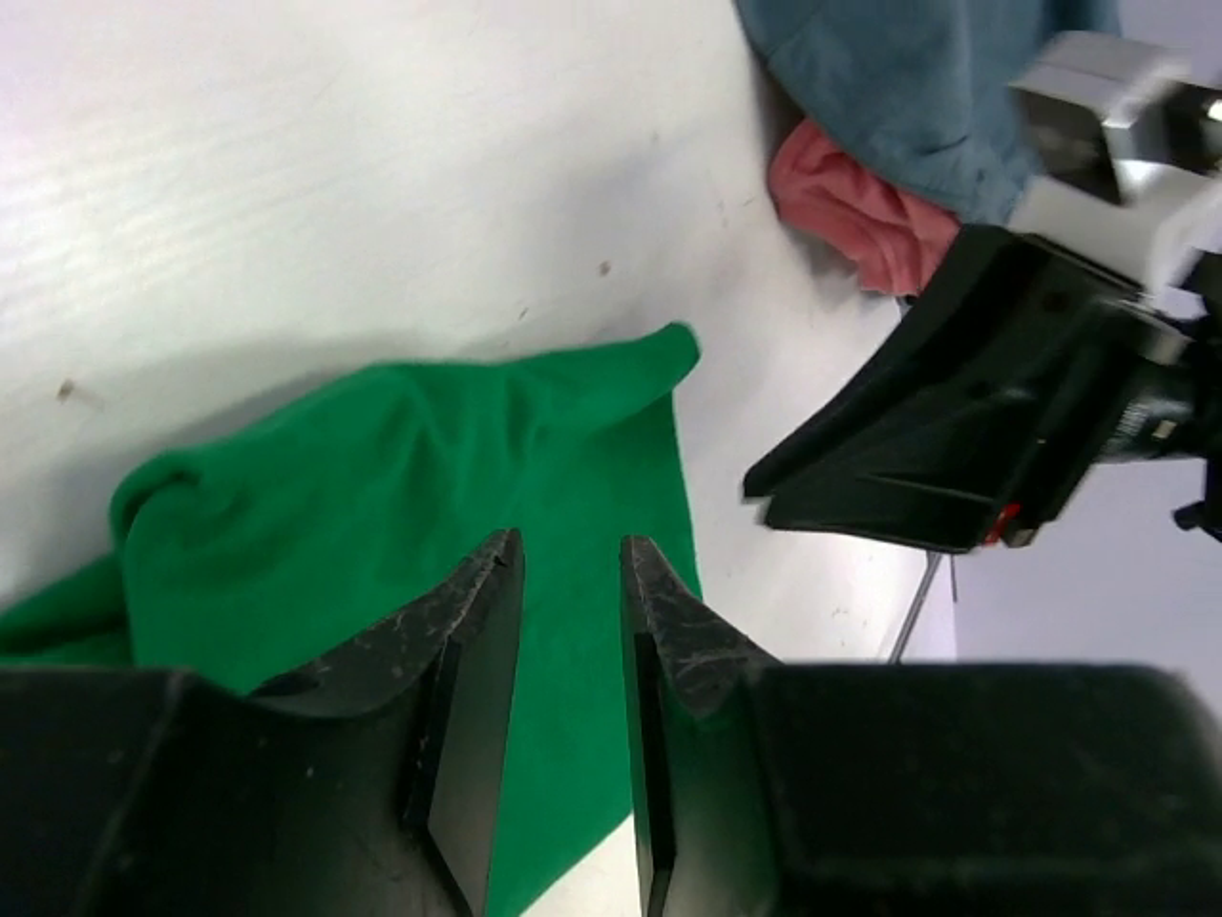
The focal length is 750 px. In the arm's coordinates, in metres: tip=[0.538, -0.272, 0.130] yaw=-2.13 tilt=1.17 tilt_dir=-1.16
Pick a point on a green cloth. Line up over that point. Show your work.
Green cloth: pixel (270, 539)
Going straight down, the gripper lands at: (349, 526)
Offset right in the picture ≈ -0.022 m
Offset up in the picture ≈ -0.002 m
Picture right, in the arm's axes = (cos(yaw), sin(yaw)) = (cos(-2.13), sin(-2.13)) = (-0.531, -0.848)
Picture up, in the arm's axes = (-sin(yaw), cos(yaw)) = (0.848, -0.531)
Move = offset right * picture right + offset up * picture up = -0.022 * (-0.531, -0.848) + (-0.002) * (0.848, -0.531) = (0.010, 0.020) m
Goal = tip + move = (0.538, -0.272) + (0.010, 0.020) = (0.548, -0.252) m
Length of the move = sqrt(0.010^2 + 0.020^2) = 0.022 m
Lined up before moving (within 0.02 m)? 0.022 >= 0.02, so no
